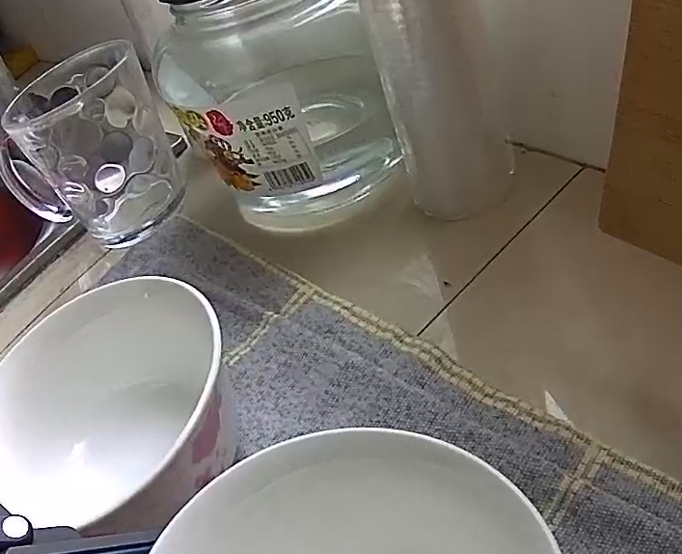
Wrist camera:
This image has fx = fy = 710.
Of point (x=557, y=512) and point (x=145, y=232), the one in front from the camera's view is point (x=557, y=512).
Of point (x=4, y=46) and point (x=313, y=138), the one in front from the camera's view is point (x=313, y=138).
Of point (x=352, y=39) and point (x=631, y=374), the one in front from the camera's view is point (x=631, y=374).
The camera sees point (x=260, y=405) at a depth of two hundred seventy-nine millimetres.
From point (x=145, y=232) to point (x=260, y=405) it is one hundred sixty-two millimetres.
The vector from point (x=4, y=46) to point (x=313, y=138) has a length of six hundred ninety-five millimetres.
